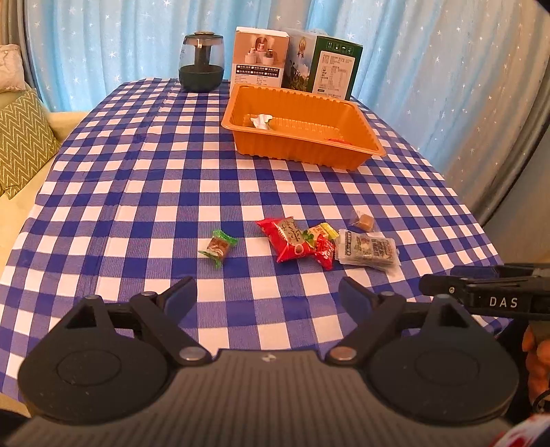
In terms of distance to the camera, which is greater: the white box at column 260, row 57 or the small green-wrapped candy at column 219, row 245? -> The white box.
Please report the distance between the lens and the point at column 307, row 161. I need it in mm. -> 434 mm.
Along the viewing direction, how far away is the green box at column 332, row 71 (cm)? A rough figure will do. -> 53 cm.
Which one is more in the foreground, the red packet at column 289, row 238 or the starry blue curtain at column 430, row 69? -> The red packet.
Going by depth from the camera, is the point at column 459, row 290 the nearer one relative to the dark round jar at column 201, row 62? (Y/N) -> Y.
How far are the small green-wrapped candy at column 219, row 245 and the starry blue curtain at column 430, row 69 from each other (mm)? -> 1008 mm.
